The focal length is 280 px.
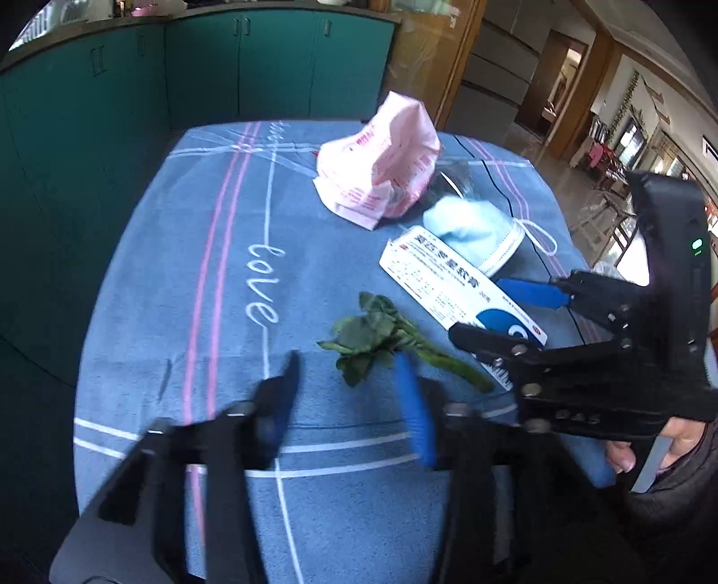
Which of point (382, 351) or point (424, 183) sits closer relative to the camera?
point (382, 351)

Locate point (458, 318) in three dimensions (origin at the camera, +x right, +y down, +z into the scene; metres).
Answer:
(0.074, 0.020, 0.172)

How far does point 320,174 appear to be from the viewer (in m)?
0.224

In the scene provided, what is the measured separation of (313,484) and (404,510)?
5.2 cm

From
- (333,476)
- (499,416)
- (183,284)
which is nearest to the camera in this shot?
(333,476)

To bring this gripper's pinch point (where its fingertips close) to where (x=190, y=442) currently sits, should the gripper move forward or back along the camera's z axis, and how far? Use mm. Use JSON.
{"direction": "back", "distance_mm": 70}

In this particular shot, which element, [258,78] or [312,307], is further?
[258,78]

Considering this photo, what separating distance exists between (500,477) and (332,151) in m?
0.270

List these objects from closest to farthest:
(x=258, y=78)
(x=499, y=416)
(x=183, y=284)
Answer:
(x=499, y=416) < (x=183, y=284) < (x=258, y=78)

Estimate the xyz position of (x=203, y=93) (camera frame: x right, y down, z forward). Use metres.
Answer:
(-0.799, -1.089, 1.092)

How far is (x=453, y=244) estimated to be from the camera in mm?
205

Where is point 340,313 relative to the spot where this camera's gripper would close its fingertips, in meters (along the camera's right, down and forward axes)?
(-0.004, -0.019, 0.046)

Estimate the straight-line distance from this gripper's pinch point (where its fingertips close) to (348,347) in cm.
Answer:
1.9

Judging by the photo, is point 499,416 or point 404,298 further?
point 404,298

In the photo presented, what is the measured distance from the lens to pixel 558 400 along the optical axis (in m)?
0.081

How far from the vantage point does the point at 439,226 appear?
0.670ft

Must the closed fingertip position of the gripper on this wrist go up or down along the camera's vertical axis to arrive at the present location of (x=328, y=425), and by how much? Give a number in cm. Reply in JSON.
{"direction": "down", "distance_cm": 3.8}

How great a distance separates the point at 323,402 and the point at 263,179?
0.213 meters

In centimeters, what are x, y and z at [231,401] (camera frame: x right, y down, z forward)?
(-6.3, 6.1, 13.1)

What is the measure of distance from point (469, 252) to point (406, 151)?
0.113 metres

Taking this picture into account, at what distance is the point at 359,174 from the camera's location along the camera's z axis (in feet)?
0.658

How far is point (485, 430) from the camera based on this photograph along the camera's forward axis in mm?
63

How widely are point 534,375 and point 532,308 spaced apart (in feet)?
0.454

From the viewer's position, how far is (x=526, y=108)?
125.50 inches

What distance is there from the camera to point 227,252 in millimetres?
190

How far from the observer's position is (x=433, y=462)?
0.198 feet

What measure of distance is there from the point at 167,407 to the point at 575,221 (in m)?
2.391
